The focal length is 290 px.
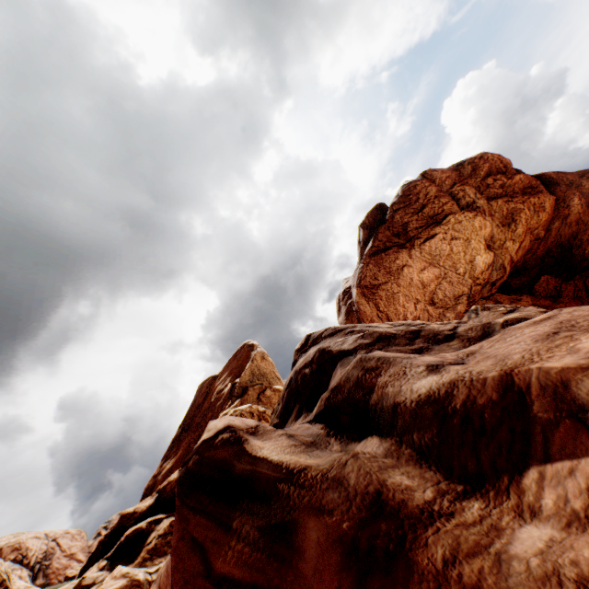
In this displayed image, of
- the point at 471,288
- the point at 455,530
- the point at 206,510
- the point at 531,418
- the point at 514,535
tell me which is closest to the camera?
the point at 514,535

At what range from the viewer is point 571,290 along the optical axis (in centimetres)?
3044

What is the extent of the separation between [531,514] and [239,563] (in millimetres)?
3670

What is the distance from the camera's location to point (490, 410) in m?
3.70

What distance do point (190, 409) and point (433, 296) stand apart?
24663mm

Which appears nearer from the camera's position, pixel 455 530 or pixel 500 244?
pixel 455 530

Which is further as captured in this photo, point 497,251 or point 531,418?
point 497,251

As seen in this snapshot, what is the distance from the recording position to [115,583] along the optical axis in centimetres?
1102

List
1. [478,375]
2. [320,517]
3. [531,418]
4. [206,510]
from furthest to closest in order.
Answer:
[206,510] > [478,375] > [320,517] > [531,418]

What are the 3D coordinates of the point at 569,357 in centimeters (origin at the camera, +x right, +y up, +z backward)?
(327, -75, -350)

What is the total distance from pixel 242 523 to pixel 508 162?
3515cm

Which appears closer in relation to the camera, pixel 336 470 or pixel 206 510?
pixel 336 470

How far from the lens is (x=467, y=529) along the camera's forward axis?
3.04 meters

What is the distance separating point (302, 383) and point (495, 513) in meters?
6.60

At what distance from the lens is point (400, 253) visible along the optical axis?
28.7 meters

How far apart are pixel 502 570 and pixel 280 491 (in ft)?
9.57

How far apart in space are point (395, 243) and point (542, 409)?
2863 cm

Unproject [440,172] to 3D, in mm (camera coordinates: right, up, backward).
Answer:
(14387, 12027, -29047)

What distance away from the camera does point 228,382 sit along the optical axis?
970 inches

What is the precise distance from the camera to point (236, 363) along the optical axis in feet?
85.5

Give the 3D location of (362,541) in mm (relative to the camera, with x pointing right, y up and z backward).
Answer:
(792, -2894, -3449)

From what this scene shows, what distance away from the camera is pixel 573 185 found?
27734mm

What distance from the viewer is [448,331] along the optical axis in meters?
9.04
